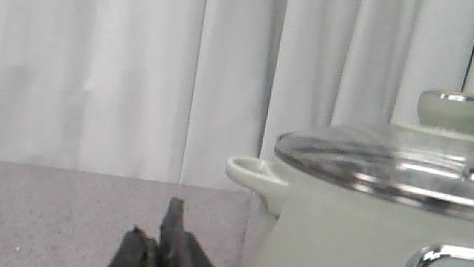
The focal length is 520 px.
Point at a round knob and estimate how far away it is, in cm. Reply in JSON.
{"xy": [460, 113], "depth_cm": 36.9}
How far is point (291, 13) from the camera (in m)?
0.75
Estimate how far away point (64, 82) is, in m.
0.77
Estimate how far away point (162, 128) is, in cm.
79.3
